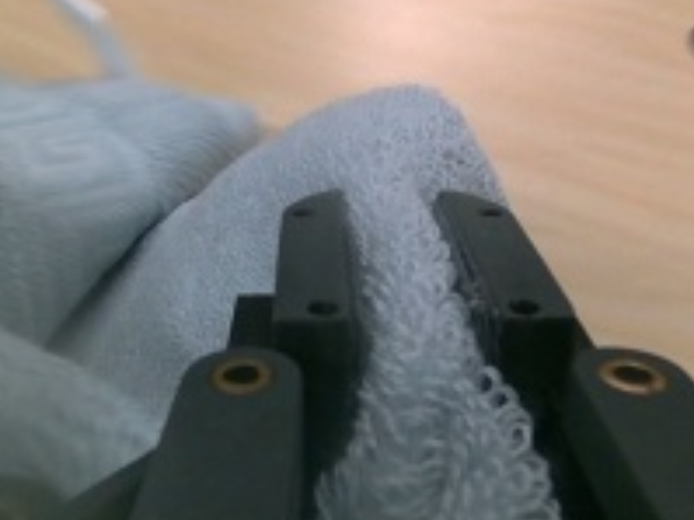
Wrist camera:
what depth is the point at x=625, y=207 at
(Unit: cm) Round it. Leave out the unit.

28

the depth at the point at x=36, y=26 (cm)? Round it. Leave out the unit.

43

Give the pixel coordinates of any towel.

x=406, y=455

